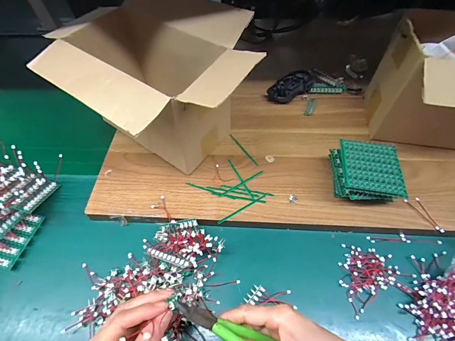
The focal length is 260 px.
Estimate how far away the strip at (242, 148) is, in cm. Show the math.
Edges: (230, 134), (258, 166)
Physical size ~ 7.9 cm
Apparent size = sqrt((258 - 230)**2 + (166 - 134)**2) = 43 px
Distance = focal length * physical size / apparent size = 260 * 7.9 / 43 = 47.8 cm
